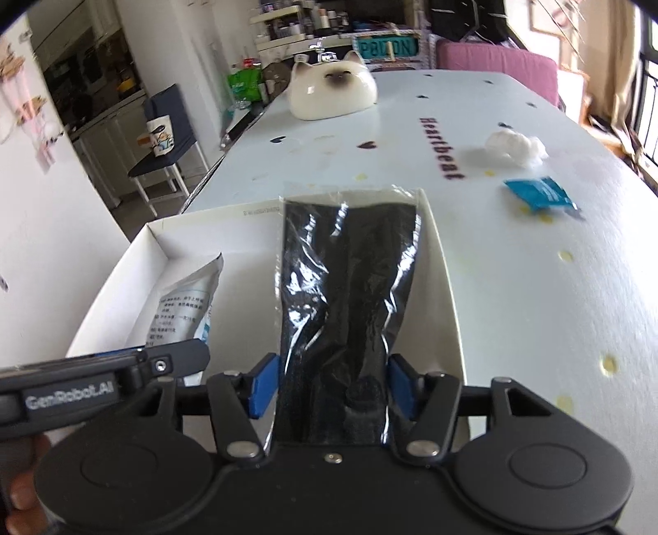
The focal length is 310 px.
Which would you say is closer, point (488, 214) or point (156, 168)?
point (488, 214)

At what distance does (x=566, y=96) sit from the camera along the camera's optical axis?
1.279 metres

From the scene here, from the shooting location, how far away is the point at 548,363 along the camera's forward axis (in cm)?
16.2

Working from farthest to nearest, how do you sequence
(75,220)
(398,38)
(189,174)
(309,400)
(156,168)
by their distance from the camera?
(189,174) > (156,168) > (398,38) > (75,220) > (309,400)

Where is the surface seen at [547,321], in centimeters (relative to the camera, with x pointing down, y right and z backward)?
(2.6, 15.3, -18.1)

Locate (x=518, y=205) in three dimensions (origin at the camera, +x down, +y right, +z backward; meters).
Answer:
(-0.081, 0.188, -0.266)

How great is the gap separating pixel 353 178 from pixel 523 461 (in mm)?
338

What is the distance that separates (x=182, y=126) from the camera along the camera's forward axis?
1.593m

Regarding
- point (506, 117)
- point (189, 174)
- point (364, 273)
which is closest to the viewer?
point (364, 273)

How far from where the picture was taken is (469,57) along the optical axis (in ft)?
3.841

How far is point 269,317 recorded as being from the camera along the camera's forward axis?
0.223 meters

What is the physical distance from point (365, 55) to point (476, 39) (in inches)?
25.68

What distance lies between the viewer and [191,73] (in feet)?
4.751

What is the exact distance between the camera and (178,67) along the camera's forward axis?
1.406 m

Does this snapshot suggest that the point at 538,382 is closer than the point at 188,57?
Yes

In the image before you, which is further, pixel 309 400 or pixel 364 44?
pixel 364 44

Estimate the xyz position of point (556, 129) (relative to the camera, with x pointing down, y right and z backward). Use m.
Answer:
(-0.283, 0.401, -0.391)

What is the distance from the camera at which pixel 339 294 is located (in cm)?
15.7

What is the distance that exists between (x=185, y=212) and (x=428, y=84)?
2.064ft

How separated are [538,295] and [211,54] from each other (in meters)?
2.380

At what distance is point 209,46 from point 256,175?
205.3 cm

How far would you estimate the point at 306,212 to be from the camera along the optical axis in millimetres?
178

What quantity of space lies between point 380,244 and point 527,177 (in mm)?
267
